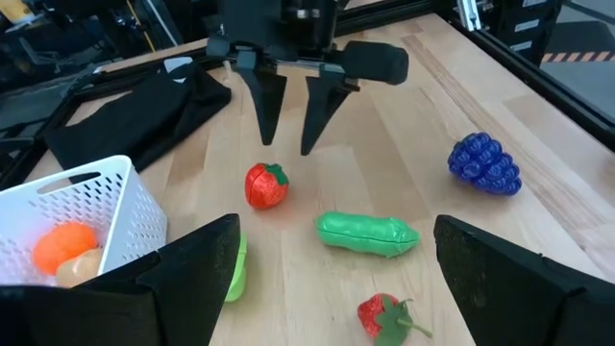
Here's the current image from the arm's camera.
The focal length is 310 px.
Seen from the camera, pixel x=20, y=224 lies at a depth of three hundred two millimetres.
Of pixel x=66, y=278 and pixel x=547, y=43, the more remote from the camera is pixel x=547, y=43.
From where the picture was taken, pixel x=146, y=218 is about two hundred ninety millimetres away.
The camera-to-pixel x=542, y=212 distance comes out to two hundred sixty-six millimetres.
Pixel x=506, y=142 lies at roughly three hundred thirty millimetres from the camera.
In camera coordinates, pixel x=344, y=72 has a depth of two hundred forty-eight millimetres.
